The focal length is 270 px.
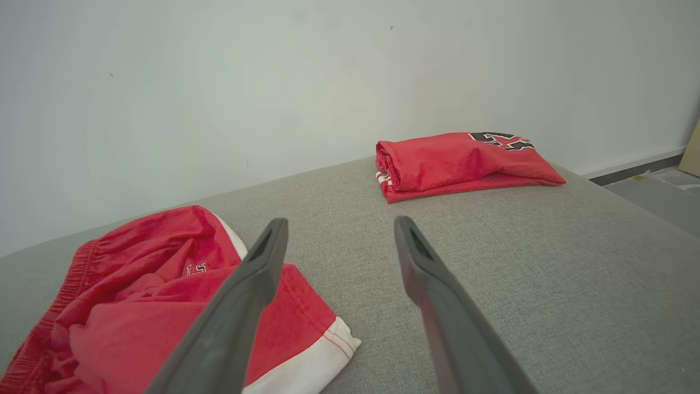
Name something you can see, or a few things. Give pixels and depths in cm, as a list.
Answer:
- shorts (148, 295): 22.8 cm
- red jersey (460, 158): 33.2 cm

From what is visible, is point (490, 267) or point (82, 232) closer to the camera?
point (490, 267)

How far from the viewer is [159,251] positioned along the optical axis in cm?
28.7

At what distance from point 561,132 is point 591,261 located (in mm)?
643

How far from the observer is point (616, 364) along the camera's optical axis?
15.5 centimetres

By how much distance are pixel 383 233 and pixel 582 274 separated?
17.3 cm

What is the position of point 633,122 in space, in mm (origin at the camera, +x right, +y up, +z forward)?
(782, 262, 697)

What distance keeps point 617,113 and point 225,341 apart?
1.01 meters

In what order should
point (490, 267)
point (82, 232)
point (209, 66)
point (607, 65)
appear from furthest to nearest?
point (607, 65), point (209, 66), point (82, 232), point (490, 267)

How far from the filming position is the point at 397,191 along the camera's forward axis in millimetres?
330

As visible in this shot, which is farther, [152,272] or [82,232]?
[82,232]

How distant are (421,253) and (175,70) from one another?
651mm

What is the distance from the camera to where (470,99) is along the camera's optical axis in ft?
2.04

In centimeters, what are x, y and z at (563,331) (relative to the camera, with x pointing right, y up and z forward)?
(14.7, -7.9, 17.8)

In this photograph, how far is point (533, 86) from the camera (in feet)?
2.05

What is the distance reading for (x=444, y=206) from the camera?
0.31 metres

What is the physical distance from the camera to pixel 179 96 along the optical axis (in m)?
0.55

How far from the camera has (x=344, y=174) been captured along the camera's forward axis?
43.5 centimetres
